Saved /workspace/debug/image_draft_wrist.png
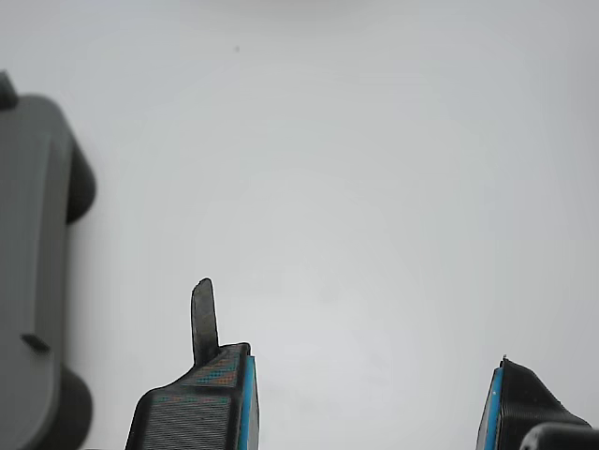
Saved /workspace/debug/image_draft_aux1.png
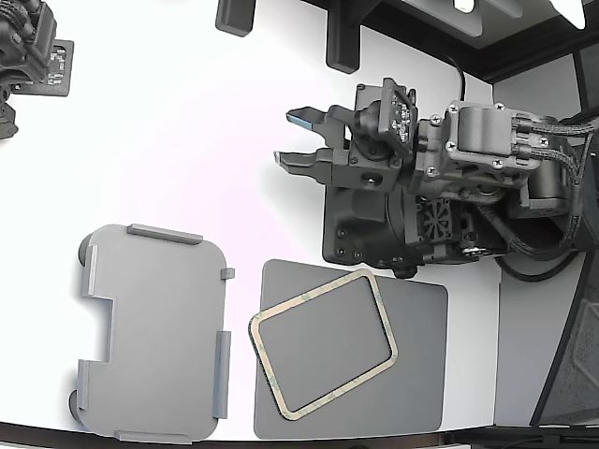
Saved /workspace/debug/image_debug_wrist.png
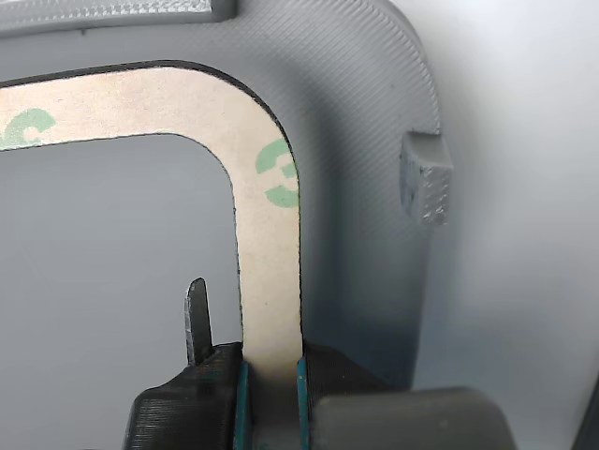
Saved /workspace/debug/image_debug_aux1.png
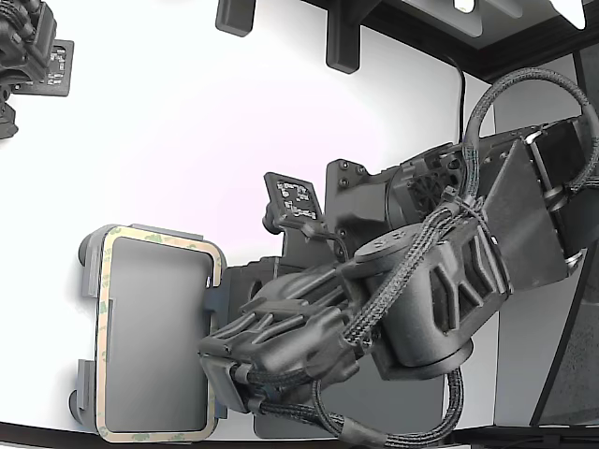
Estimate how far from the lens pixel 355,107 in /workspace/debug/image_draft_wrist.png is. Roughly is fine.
about 35 cm
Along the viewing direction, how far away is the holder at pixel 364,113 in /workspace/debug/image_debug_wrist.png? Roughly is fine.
about 13 cm
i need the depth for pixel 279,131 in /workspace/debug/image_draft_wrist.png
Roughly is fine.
about 34 cm
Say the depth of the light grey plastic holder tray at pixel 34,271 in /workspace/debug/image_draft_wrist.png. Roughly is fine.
about 24 cm
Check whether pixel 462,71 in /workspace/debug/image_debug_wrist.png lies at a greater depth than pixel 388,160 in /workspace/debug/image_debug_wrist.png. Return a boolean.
true
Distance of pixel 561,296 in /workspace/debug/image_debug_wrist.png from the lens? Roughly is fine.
about 21 cm
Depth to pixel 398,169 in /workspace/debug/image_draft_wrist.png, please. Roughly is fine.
about 33 cm
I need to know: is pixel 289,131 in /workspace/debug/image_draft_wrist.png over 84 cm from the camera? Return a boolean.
false
